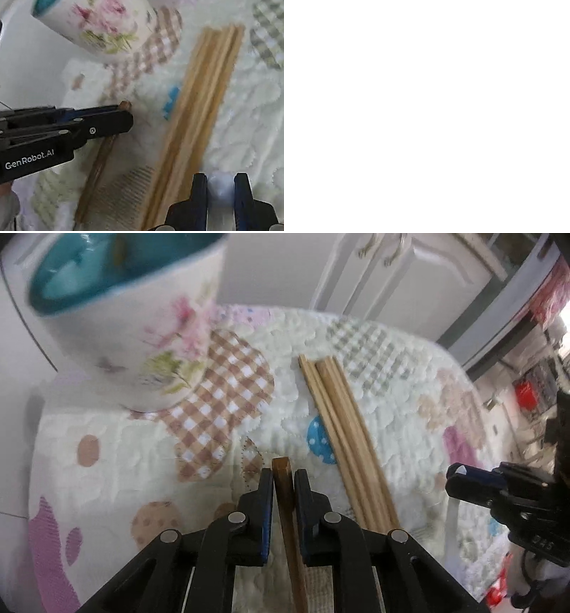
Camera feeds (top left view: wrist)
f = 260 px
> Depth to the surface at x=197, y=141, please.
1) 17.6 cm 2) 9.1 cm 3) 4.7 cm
1
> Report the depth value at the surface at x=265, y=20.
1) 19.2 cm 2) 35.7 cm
1
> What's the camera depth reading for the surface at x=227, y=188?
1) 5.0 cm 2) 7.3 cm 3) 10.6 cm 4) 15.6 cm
3
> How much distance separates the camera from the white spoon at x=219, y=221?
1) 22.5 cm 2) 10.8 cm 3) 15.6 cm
2
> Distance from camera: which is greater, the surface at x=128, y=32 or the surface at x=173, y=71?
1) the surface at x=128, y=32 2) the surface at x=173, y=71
1
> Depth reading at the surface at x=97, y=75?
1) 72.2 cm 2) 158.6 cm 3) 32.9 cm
3
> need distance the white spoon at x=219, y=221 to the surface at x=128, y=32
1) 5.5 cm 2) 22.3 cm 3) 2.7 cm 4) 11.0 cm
2
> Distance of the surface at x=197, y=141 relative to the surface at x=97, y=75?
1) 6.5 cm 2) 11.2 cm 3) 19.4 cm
3
